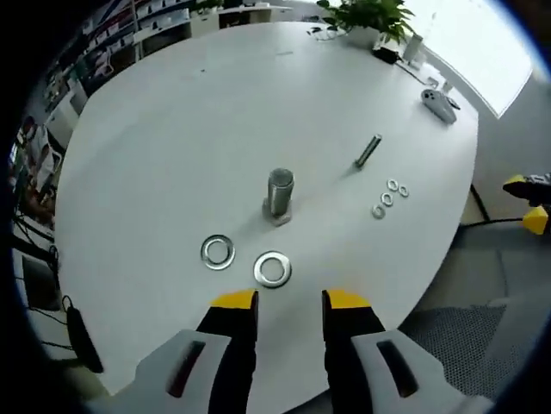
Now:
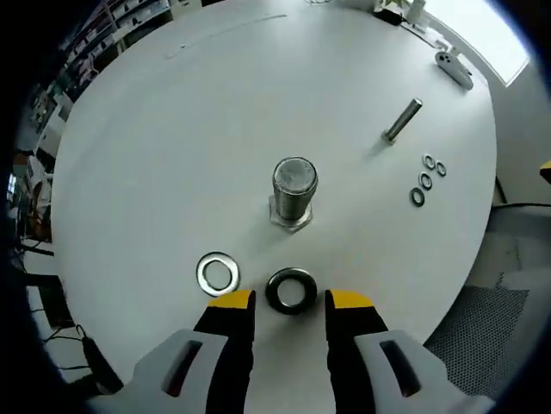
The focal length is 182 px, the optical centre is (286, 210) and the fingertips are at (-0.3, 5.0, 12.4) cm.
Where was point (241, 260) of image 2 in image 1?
[237, 243]
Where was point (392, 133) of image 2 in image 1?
[361, 161]
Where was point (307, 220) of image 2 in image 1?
[289, 217]
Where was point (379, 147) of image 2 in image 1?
[350, 171]
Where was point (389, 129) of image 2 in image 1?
[359, 158]
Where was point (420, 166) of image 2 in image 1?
[384, 188]
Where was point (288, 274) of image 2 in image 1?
[271, 256]
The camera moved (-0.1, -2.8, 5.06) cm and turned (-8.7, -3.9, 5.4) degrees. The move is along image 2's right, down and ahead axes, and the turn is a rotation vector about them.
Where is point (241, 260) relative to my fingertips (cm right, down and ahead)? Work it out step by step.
In image 1: (237, 243)
Lens distortion: small
Without the rotation = (237, 243) rotated by (8.7, 3.9, -5.4) degrees = (253, 218)
Parallax in y = 218 − 260 = -42 px
Pixels from centre = 218 − 210 = 8 px
Depth = (focal length × move down − pixels from centre × move ahead) ÷ parallax = (182 × (-2.8) − 8 × 5.06) ÷ (-42) = (-509.6 − 40.48) ÷ (-42) = -550.08 ÷ (-42) = 13.1 cm
Right of the camera ≈ -3.4 cm
Down from the camera ≈ 3.8 cm
From the fingertips = (right, down, depth) − fingertips = (-3.4, 3.8, 13.1) − (-0.3, 5.0, 12.4) = (-3.1, -1.2, 0.7) cm
Between the fingers? maybe
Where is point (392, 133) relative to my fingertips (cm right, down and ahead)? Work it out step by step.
In image 1: (361, 161)
Lens distortion: too large to triangulate
Depth by eye ≈ 14.3 cm
Right of the camera ≈ 10.1 cm
Down from the camera ≈ -7.4 cm
From the fingertips = (right, down, depth) − fingertips = (10.1, -7.4, 14.3) − (-0.3, 5.0, 12.4) = (10.4, -12.4, 1.9) cm
Between the fingers? no
